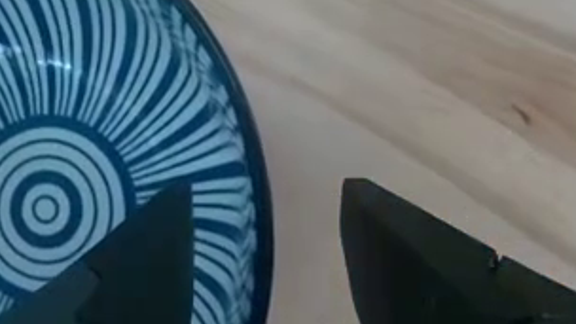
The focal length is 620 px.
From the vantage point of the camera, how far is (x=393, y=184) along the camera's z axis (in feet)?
0.473

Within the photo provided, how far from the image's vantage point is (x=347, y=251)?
0.346 ft

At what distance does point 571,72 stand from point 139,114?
3.81 inches

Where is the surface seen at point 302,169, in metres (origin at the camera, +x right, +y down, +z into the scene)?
(0.003, 0.001, 0.145)

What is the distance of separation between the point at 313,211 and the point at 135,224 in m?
0.066

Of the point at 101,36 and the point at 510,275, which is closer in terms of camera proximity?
the point at 510,275

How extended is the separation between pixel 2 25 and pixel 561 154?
0.413ft

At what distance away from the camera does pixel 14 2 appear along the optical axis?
12.1 centimetres

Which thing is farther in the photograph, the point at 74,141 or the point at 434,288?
the point at 74,141

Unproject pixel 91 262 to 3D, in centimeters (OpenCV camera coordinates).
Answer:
(-2.3, 1.2, 7.2)

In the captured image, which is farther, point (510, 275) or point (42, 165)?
point (42, 165)

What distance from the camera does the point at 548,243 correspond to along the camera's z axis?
0.466 feet

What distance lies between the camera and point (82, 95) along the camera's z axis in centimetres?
14.0

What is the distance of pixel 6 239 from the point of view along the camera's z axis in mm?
145

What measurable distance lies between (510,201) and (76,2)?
0.104 metres

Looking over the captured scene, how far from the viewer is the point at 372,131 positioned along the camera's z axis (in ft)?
0.473

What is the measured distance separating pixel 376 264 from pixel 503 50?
7.3 centimetres

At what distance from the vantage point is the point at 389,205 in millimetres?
96

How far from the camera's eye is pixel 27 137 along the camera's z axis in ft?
0.468

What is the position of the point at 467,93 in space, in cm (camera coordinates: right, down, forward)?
(4.0, -1.6, 14.3)

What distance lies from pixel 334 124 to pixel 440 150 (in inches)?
0.95
